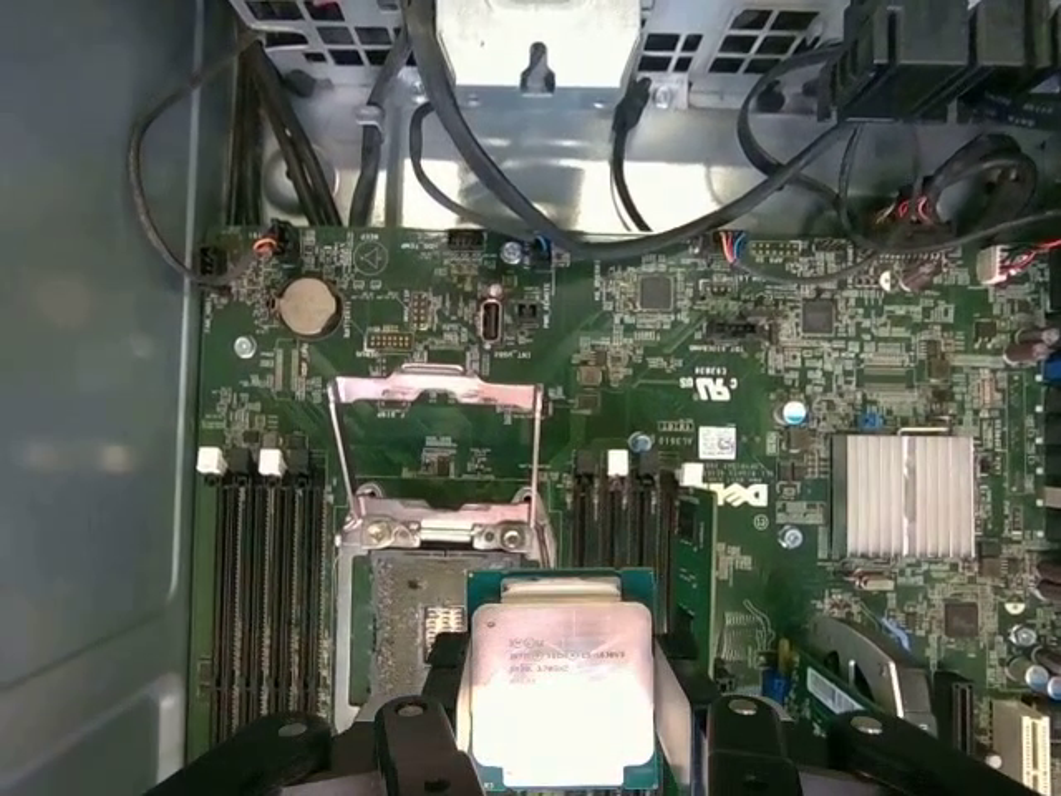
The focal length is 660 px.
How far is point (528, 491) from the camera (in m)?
0.231
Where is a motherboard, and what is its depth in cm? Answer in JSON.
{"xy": [813, 455], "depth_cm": 23.1}
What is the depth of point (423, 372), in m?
0.232
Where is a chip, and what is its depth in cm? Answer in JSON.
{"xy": [959, 614], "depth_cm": 22.8}
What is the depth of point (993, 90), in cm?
17.1
